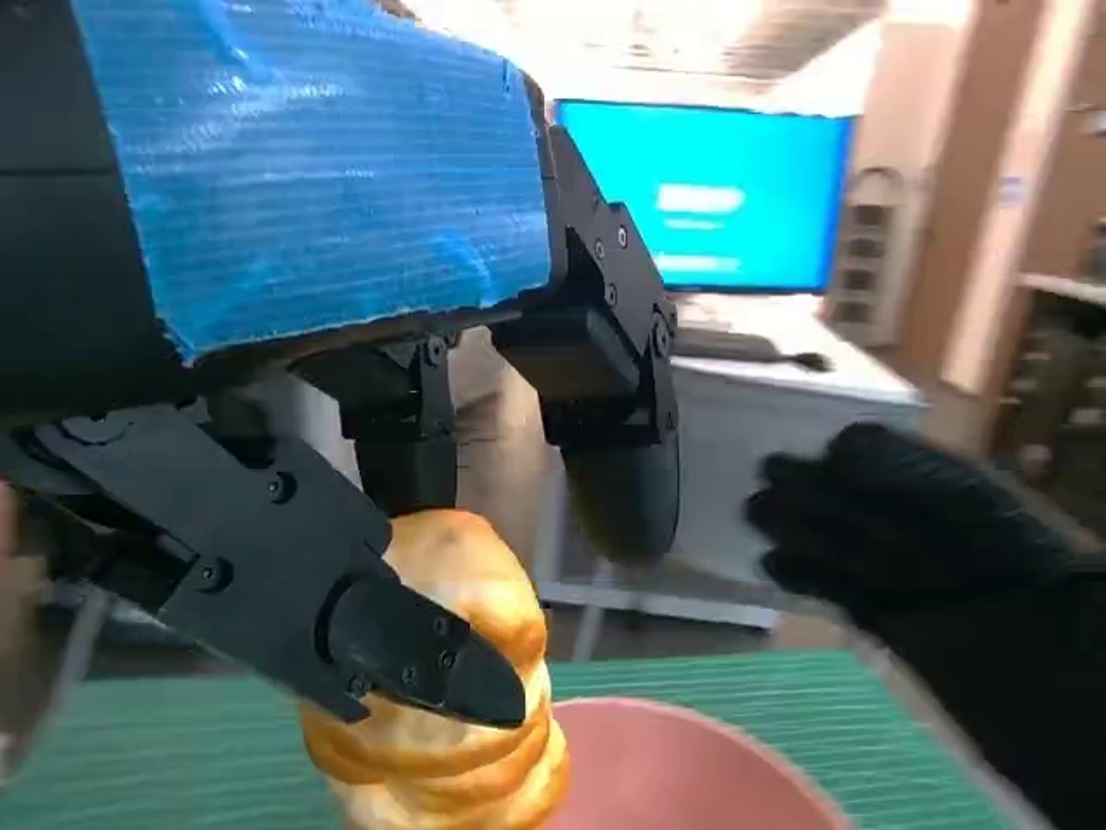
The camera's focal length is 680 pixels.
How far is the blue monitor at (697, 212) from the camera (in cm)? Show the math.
Real size ≈ 33.2 cm
Opposite edges: (692, 289), (705, 108)
Apparent size = √((705 - 692)² + (289 - 108)²) = 181 px
Depth = focal length × real size / apparent size = 680 × 33.2 / 181 = 124.7 cm
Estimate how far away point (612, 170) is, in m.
1.254
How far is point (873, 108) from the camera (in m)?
4.045
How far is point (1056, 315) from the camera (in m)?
2.713
